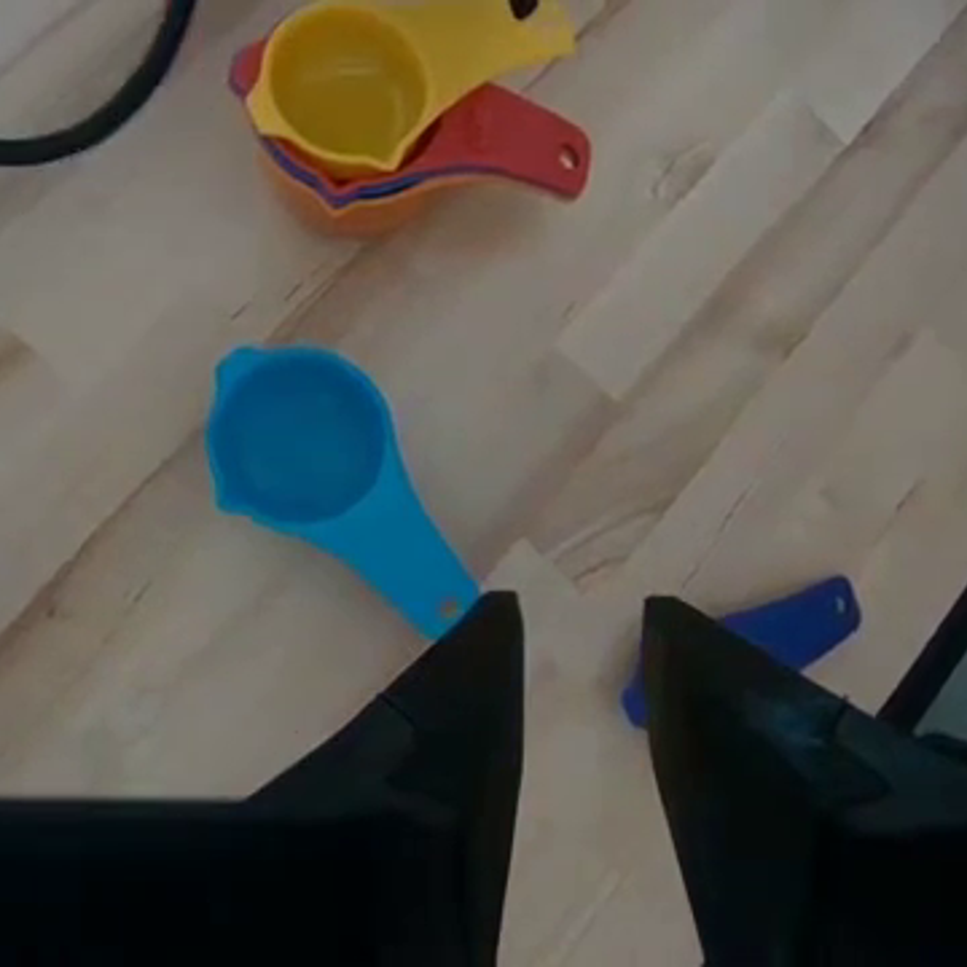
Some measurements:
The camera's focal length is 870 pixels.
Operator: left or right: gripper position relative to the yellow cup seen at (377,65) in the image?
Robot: right
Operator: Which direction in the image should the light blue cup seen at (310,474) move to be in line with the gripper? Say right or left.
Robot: right
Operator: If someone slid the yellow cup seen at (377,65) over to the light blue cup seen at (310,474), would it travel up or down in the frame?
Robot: down
